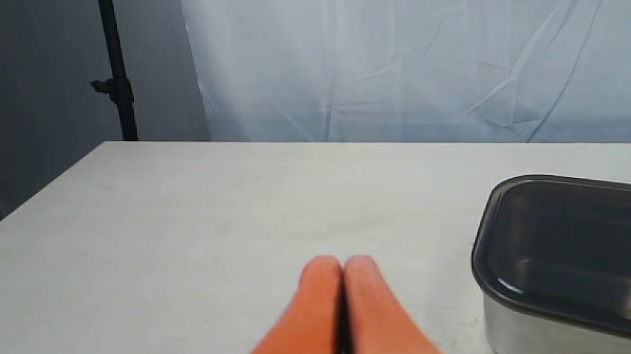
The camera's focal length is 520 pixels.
<question>How far does the TCP still need to travel forward to reach the level of the box at (x=570, y=335)? (in centimetres)</question>
<answer>16.2</answer>
<question>hmm, the box at (x=570, y=335)... left of my hand or right?</question>
<answer>right</answer>
<question>vertical offset of the box at (x=570, y=335) from the tool axis in the gripper's frame? (in centimetres) Positive means up.</question>
<answer>-14.2</answer>
